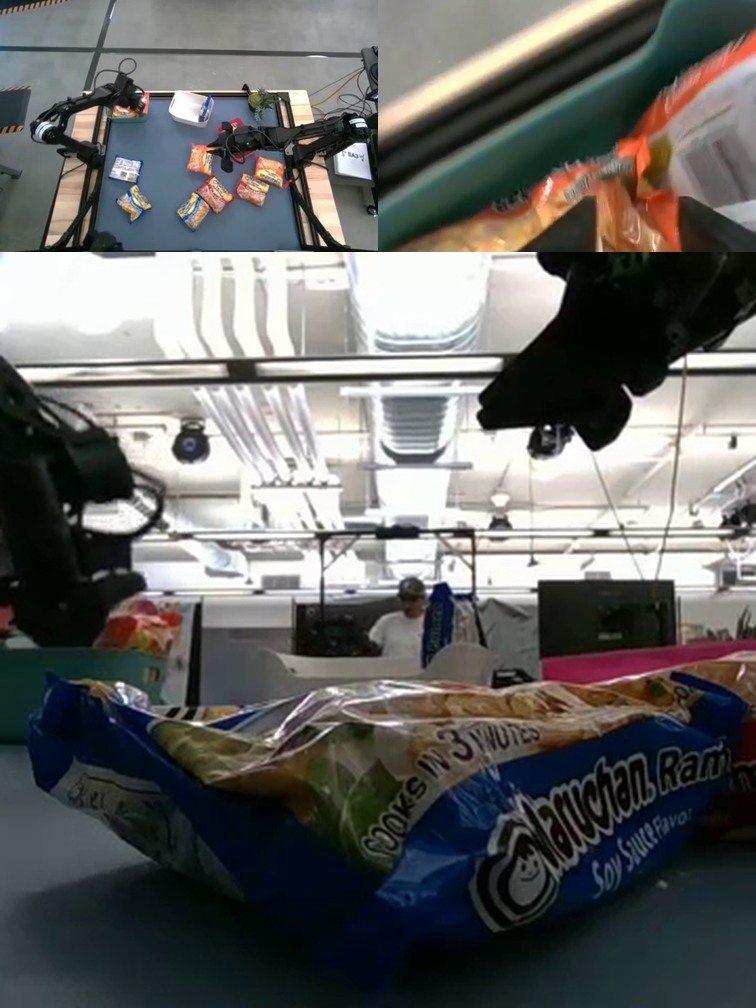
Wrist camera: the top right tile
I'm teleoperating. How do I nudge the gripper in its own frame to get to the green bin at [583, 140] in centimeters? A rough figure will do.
The move is 2 centimeters to the left, 1 centimeter up and 4 centimeters forward.
